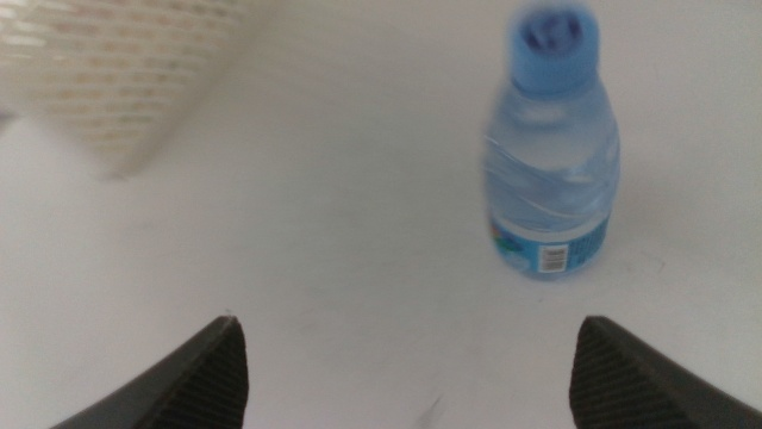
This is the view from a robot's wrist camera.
How much reach is still needed along the approach axis to get level with the blue cap?
(A) 10.1 centimetres (B) 15.8 centimetres
-> (A)
Figure out the three-component gripper-frame offset to the bottle.
(A) left by 6.4 centimetres, up by 1.9 centimetres and forward by 11.7 centimetres (B) right by 6.4 centimetres, up by 1.9 centimetres and forward by 11.7 centimetres
-> (B)
In the hand cam, gripper up or down to aim squarely at the blue cap?
(A) up (B) down
-> (A)
